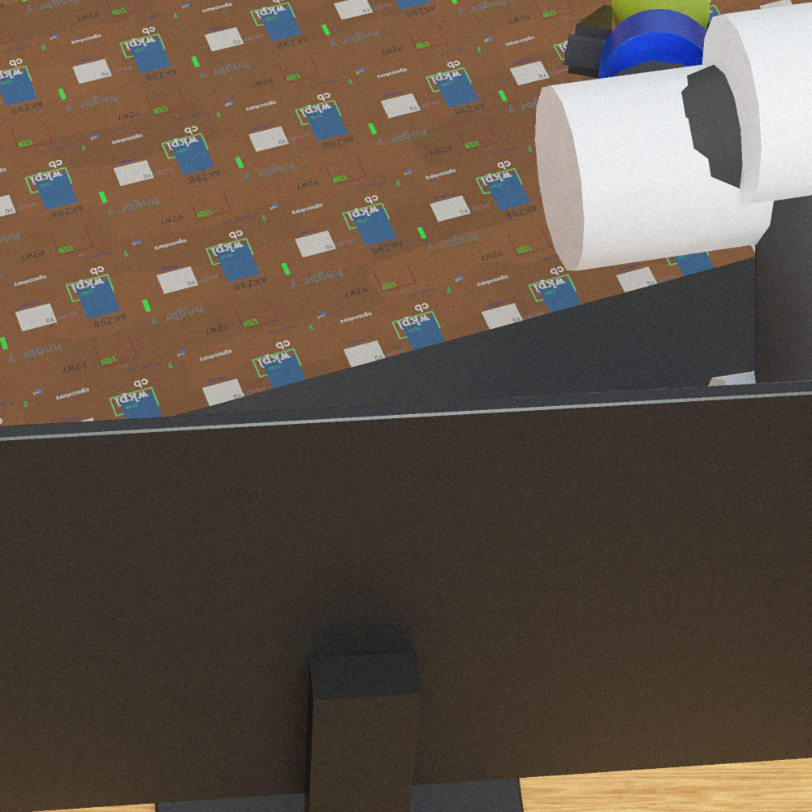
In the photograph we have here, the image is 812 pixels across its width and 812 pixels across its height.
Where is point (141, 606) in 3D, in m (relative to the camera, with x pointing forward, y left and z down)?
(1.432, 0.130, 0.099)

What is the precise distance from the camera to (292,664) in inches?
58.79

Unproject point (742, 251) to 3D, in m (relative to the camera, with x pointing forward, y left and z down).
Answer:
(3.155, -0.365, -0.168)

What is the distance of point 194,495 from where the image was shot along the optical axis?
4.449 ft

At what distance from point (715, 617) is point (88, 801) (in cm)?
36.3

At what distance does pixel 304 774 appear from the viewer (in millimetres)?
1592

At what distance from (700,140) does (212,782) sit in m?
0.447

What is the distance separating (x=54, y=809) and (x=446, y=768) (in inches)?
8.51

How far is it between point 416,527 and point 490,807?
39.4cm

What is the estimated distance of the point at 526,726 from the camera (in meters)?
1.573

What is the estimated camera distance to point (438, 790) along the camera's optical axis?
5.738 feet

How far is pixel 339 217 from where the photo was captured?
315.7 cm

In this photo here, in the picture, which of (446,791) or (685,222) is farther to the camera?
(446,791)

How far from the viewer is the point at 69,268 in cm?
310.0

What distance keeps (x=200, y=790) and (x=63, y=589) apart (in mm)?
226

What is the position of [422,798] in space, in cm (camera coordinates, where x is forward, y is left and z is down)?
(174.5, -1.0, 23.6)

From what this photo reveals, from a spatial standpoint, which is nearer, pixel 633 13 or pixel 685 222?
pixel 685 222

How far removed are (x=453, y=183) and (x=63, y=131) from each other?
1.426 feet

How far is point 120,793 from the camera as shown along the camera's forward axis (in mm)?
1589

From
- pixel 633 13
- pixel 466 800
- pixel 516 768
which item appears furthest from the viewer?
pixel 633 13

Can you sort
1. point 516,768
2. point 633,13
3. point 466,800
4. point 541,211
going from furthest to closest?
point 541,211
point 633,13
point 466,800
point 516,768

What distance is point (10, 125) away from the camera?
3211 millimetres

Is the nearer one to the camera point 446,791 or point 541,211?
point 446,791
